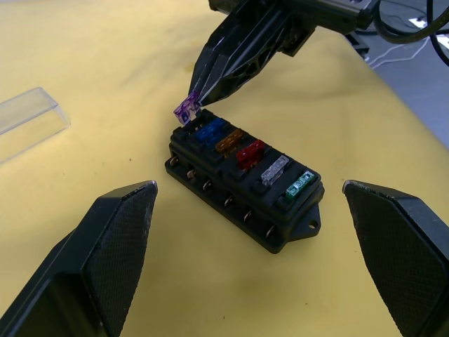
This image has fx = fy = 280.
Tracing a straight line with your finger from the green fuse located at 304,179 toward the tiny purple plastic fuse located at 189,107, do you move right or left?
Left
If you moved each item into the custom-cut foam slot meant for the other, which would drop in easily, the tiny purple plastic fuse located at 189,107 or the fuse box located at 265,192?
The tiny purple plastic fuse
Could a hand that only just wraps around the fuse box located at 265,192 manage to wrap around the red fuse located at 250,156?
Yes
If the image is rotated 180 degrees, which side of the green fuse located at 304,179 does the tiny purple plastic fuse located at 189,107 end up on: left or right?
Right
